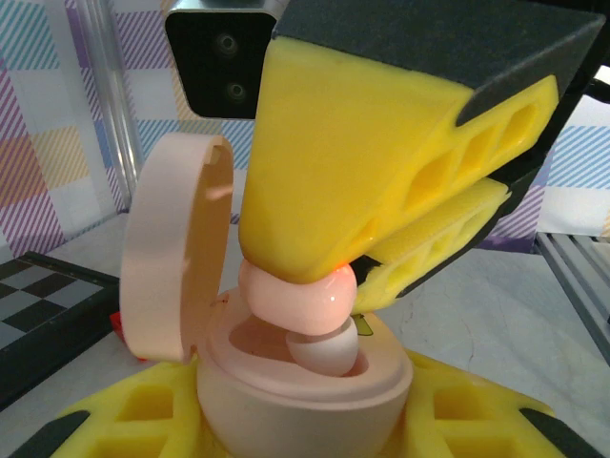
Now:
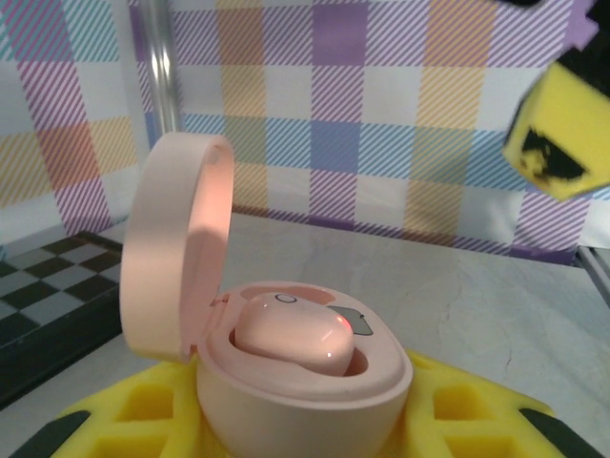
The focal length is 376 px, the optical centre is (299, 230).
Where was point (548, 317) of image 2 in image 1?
[509, 308]
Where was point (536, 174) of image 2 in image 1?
moved
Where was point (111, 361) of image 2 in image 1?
[60, 393]
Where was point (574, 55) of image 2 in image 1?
moved
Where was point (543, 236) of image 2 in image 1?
[503, 225]
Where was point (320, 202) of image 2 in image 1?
hidden
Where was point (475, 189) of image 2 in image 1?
hidden
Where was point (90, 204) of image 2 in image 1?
[38, 221]
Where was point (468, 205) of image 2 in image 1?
hidden
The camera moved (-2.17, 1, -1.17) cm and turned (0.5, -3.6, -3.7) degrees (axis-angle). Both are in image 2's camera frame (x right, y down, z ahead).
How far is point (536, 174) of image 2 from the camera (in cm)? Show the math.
Match in image 1: it moved, so can't triangulate
Depth ≈ 13.3 cm
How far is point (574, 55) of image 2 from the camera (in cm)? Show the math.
Match in image 1: it moved, so can't triangulate
Depth ≈ 15.7 cm
